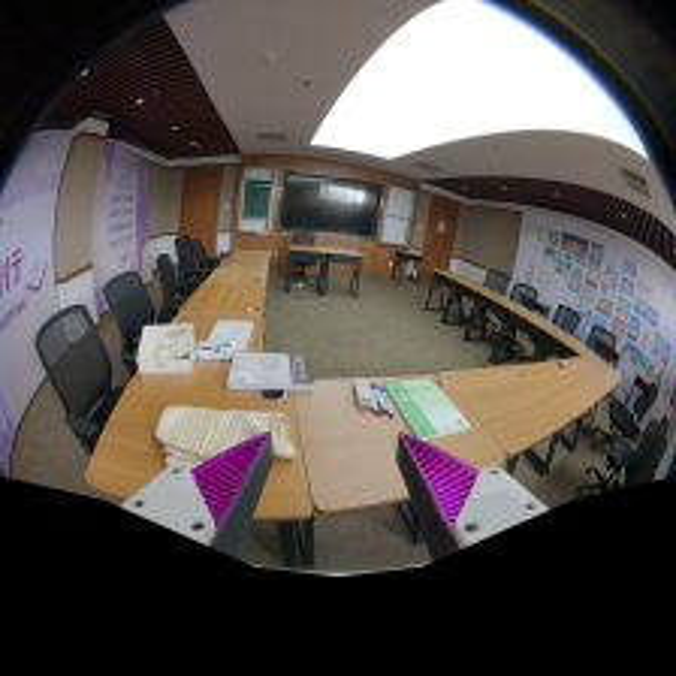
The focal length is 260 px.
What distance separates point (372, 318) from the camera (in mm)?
3745

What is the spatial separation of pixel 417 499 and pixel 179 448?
0.593 metres

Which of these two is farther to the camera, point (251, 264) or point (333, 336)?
point (333, 336)

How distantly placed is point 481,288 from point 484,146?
7.034 ft

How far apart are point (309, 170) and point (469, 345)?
4641 mm

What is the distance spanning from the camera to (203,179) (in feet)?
14.398

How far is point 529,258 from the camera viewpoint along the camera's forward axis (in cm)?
429.5

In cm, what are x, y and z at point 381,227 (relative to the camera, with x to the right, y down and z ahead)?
(104.1, -262.4, 592.6)

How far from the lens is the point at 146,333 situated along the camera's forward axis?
793mm

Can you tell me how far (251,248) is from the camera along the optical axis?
5.409 meters

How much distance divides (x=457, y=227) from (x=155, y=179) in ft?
24.699

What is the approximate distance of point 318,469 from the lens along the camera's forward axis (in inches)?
22.23

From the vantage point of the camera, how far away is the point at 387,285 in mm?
5893

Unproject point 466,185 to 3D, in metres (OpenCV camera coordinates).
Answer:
(2.869, -3.400, 4.691)

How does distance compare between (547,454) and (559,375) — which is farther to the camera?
(547,454)

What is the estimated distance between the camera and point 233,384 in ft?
2.524

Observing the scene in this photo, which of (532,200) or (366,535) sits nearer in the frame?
(366,535)

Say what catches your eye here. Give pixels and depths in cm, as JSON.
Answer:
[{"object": "wooden table", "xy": [318, 424], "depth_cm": 70.5}, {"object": "green folder", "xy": [427, 405], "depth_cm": 82.4}]
